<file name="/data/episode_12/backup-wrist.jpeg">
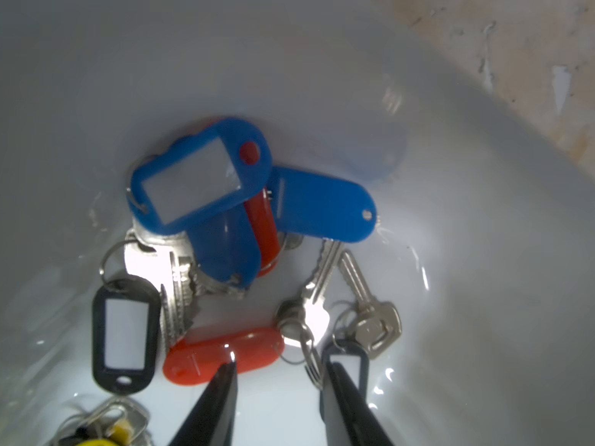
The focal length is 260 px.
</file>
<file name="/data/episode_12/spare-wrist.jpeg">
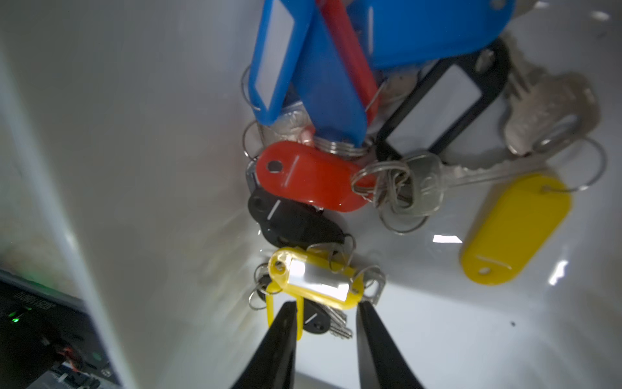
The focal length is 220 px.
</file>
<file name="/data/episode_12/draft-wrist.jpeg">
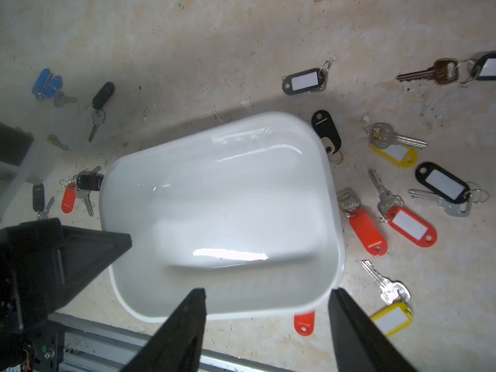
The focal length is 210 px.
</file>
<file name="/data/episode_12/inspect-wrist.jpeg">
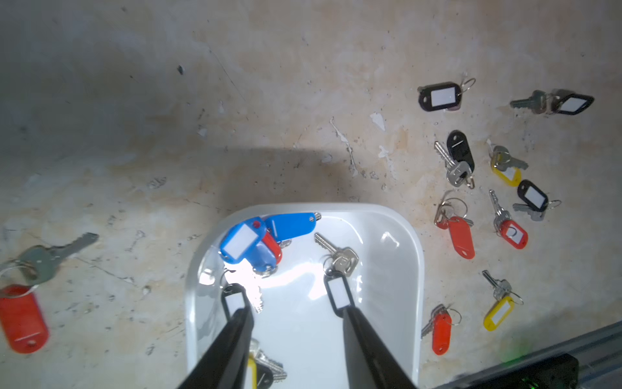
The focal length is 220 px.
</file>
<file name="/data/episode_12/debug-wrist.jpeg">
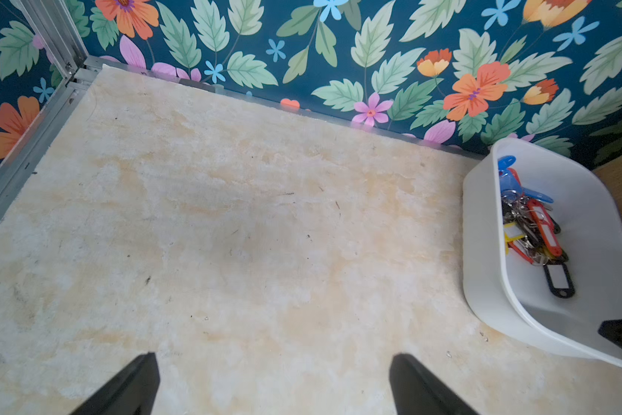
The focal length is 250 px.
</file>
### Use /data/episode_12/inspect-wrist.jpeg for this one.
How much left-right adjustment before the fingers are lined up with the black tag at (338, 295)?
Right: 1.3 inches.

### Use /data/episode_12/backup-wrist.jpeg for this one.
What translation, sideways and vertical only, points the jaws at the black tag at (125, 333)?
Left: 2.4 inches and up: 0.5 inches.

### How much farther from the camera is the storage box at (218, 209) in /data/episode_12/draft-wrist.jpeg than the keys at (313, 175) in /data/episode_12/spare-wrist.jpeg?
7.2 inches.

